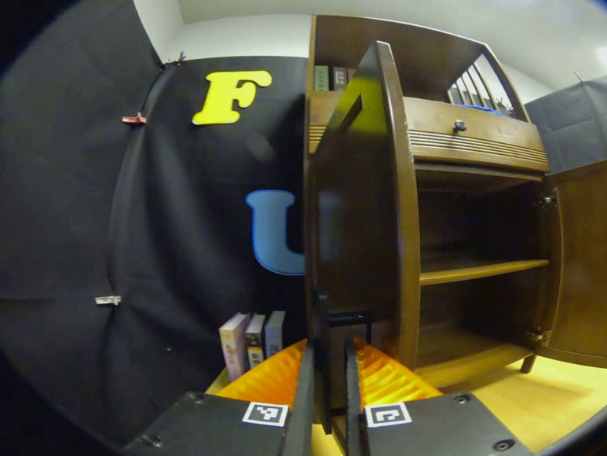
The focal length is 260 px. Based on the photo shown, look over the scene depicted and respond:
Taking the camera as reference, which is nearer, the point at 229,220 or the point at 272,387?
the point at 272,387

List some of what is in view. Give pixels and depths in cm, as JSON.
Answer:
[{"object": "dark handle", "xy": [345, 319], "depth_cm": 12.8}]

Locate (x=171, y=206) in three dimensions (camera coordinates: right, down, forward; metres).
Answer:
(-0.449, -0.078, 0.766)

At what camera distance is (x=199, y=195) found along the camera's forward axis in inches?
31.17

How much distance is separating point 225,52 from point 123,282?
122.8cm

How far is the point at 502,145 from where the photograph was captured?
1.231ft

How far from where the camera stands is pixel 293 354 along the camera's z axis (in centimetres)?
11.5

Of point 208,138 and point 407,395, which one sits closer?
point 407,395

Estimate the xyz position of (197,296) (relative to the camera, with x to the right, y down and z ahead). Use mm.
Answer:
(-357, 256, 759)

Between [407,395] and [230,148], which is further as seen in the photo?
[230,148]

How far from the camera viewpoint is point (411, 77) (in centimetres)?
73.8

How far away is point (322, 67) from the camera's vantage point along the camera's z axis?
0.641 m

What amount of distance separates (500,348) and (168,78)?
1670mm

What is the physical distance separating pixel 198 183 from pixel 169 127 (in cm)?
30.0

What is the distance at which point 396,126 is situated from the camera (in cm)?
10.9

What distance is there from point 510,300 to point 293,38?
5.262 ft

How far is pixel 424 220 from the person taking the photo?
2.330ft

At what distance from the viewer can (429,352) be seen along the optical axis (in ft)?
1.796
